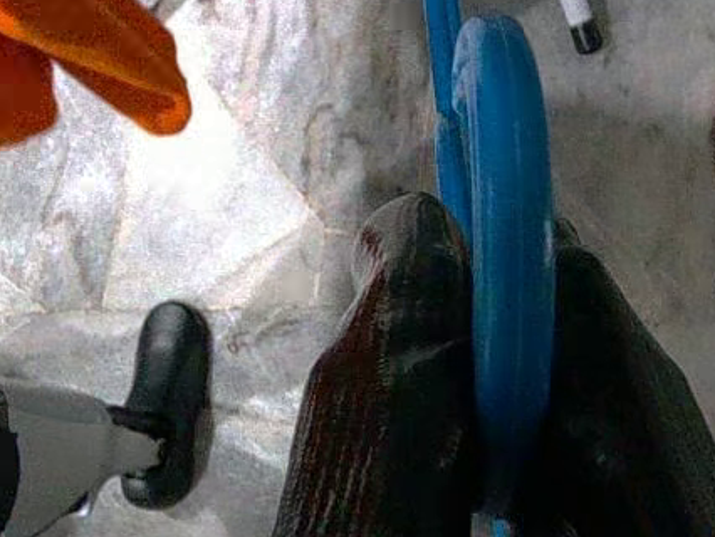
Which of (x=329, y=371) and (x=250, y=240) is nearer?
(x=329, y=371)

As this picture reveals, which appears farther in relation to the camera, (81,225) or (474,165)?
(81,225)

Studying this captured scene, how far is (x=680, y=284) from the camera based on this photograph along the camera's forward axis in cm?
62.5

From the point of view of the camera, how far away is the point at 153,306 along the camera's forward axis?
2.309 feet

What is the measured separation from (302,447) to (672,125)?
67.0 cm

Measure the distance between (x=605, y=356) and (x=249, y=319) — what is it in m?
0.64

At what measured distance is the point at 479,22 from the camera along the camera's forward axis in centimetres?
7.5

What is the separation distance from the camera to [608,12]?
2.124ft

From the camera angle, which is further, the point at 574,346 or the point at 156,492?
the point at 156,492

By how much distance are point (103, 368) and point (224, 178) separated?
8.74 inches

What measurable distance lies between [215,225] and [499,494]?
656mm

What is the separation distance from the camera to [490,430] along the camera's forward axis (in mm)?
61

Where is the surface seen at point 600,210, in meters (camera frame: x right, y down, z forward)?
(0.234, -0.056, 0.639)

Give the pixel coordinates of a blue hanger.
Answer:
(504, 203)

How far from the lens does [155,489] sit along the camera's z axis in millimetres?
660

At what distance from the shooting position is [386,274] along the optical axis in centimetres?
7.3

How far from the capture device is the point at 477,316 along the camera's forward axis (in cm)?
6.2

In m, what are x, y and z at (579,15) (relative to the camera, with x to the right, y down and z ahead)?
(0.211, -0.240, 0.615)
